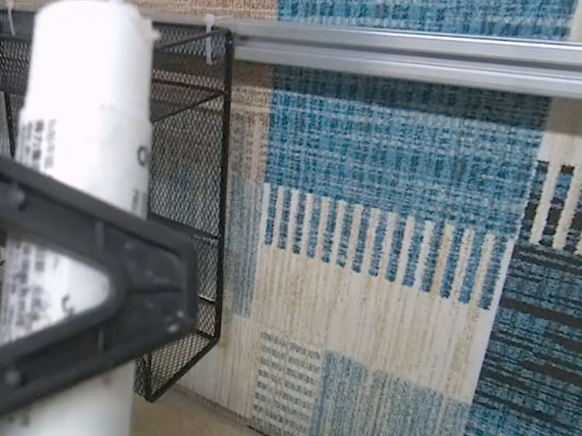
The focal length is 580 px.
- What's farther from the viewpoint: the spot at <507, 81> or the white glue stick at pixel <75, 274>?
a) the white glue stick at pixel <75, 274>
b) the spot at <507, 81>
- b)
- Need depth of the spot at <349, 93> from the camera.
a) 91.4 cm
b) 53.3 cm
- b)
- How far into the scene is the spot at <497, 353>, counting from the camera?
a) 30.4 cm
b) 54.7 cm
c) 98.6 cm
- b)
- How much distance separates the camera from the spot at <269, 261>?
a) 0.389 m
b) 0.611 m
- b)
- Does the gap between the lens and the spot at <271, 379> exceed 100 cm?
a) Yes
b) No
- b)
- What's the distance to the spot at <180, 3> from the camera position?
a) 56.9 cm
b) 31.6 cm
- a)
